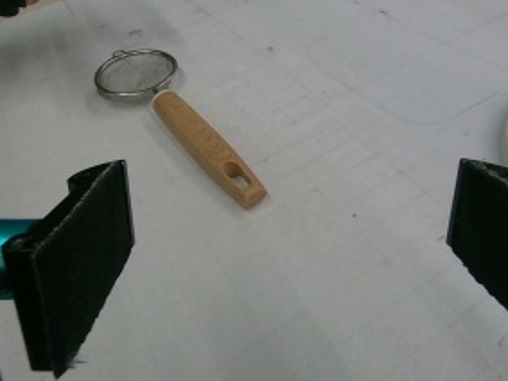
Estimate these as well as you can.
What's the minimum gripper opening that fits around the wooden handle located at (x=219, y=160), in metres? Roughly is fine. About 0.02 metres, judging by the image.
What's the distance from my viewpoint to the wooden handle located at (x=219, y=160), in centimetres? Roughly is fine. It's roughly 23 centimetres from the lens.
